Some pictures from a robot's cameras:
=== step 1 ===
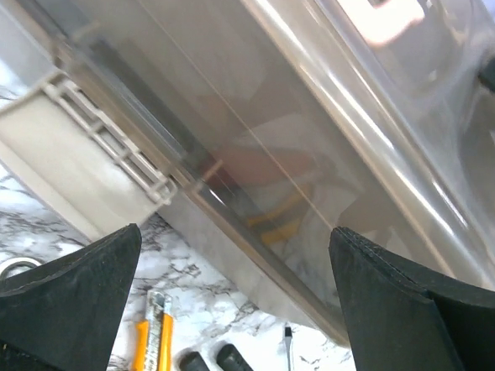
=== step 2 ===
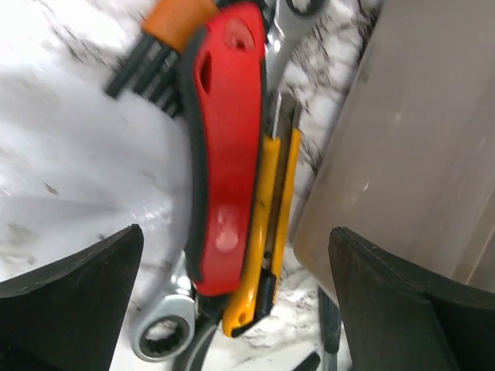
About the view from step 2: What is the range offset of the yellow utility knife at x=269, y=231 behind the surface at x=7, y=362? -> 12.6 centimetres
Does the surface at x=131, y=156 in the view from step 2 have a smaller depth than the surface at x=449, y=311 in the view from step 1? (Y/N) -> N
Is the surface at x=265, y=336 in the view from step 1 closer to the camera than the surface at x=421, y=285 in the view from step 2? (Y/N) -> N
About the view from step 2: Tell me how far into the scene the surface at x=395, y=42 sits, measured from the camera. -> 17.2 centimetres
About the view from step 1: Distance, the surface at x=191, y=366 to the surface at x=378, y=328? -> 21.0 centimetres
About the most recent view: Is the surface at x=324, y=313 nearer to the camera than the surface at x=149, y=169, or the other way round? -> the surface at x=149, y=169
